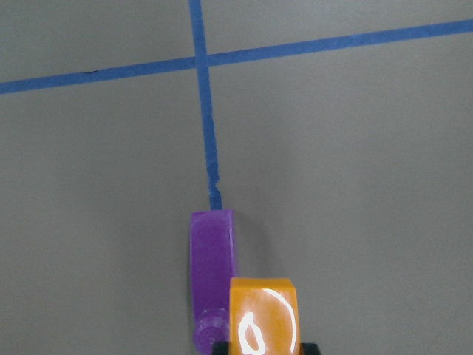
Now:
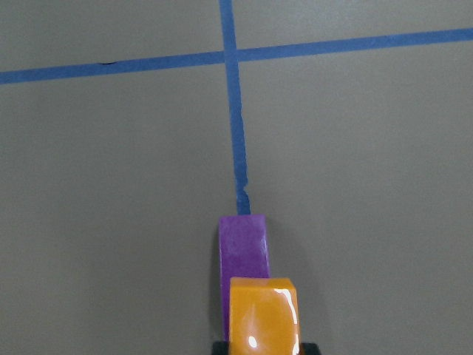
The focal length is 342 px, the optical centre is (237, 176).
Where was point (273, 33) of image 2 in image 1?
[240, 38]
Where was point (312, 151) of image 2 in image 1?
[277, 149]
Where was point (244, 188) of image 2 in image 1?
[216, 185]
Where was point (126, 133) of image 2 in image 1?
[108, 137]
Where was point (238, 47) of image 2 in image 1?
[208, 53]
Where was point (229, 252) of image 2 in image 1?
[199, 244]
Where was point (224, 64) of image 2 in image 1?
[195, 69]
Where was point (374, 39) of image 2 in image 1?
[336, 40]
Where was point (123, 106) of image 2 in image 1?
[104, 112]
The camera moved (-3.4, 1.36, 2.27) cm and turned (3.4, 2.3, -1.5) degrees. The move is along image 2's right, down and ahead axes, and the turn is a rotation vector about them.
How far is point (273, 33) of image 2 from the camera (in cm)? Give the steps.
Same point in image 1: (240, 38)
Lens distortion: small
Corrected for the turn = (240, 38) rotated by (-3.4, -2.3, 1.5) degrees = (230, 61)
Shift in x = 230 − 273 = -43 px
Pixels from centre = 230 − 237 = -7 px
Depth = (focal length × move right − pixels from centre × move ahead) / shift = (342 × (-3.4) − (-7) × 2.27) / (-43) = (-1162.8 − (-15.89)) / (-43) = -1146.91 / (-43) = 26.7 cm
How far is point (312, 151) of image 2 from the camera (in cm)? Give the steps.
Same point in image 1: (277, 149)
Lens distortion: small
Corrected for the turn = (277, 149) rotated by (-3.4, -2.3, 1.5) degrees = (263, 170)
Shift in x = 263 − 312 = -49 px
Pixels from centre = 263 − 237 = 26 px
Depth = (focal length × move right − pixels from centre × move ahead) / shift = (342 × (-3.4) − 26 × 2.27) / (-49) = (-1162.8 − 59.02) / (-49) = -1221.82 / (-49) = 24.9 cm
